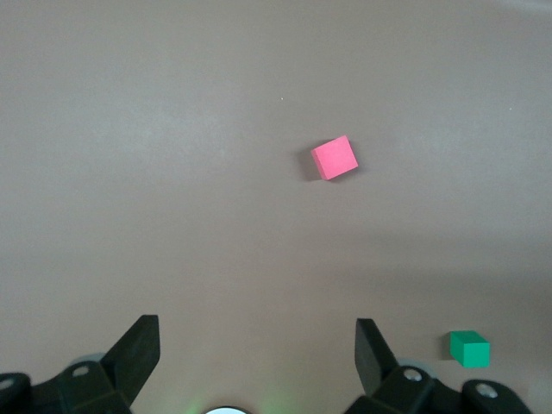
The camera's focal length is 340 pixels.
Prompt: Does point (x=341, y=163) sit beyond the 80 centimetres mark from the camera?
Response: No.

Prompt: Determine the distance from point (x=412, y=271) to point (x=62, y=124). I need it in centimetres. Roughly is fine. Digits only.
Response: 74

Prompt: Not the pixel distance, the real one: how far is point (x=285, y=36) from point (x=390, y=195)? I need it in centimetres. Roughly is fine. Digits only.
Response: 36

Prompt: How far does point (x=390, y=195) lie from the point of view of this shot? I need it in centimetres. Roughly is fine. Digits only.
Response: 65

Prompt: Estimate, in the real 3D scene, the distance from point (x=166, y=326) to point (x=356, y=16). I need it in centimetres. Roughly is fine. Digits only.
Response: 70

